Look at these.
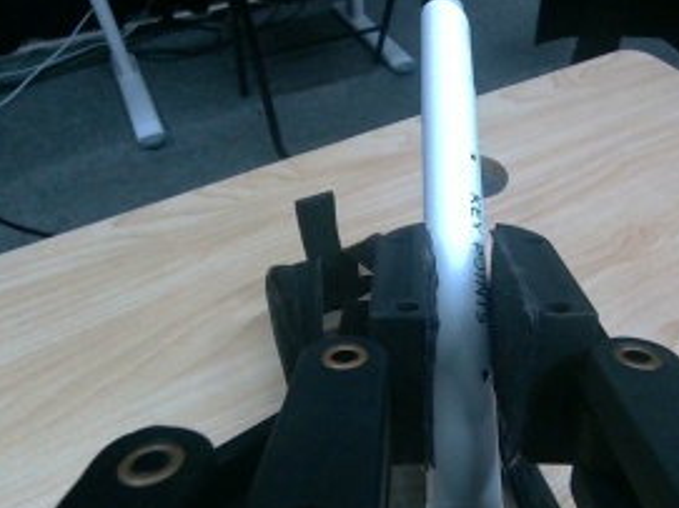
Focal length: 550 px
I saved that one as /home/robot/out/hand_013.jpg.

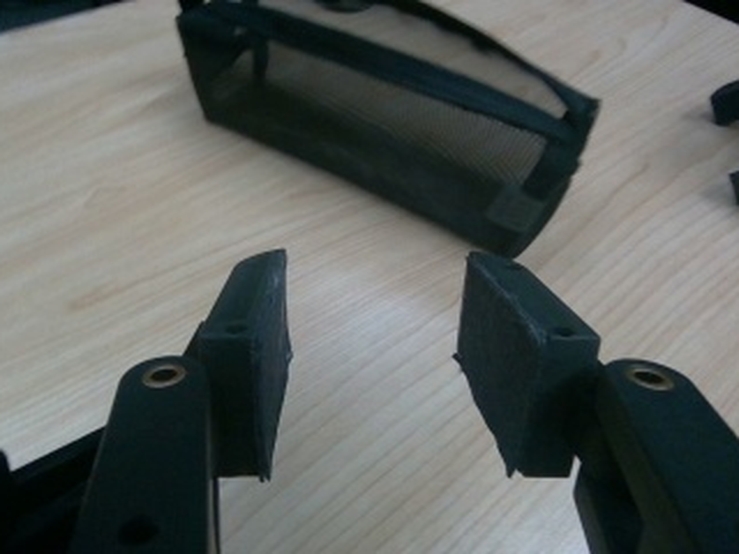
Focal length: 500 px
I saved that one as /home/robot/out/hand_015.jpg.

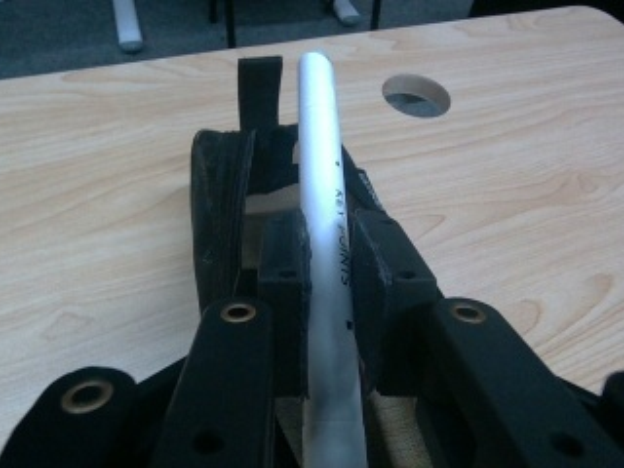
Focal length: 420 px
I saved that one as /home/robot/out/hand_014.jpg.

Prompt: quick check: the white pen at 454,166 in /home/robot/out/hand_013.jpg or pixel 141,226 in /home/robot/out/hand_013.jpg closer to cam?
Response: the white pen at 454,166 in /home/robot/out/hand_013.jpg

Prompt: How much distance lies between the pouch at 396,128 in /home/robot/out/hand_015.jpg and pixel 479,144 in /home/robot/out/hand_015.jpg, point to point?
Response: 0.039 m

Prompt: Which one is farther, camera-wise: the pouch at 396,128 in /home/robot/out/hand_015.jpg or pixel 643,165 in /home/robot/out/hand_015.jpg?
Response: pixel 643,165 in /home/robot/out/hand_015.jpg

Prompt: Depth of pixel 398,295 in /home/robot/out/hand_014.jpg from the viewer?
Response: 0.076 m

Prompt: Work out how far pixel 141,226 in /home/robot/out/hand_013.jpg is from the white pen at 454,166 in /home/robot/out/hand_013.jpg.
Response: 0.308 m

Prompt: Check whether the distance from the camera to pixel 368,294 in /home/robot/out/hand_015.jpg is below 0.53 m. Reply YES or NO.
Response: YES

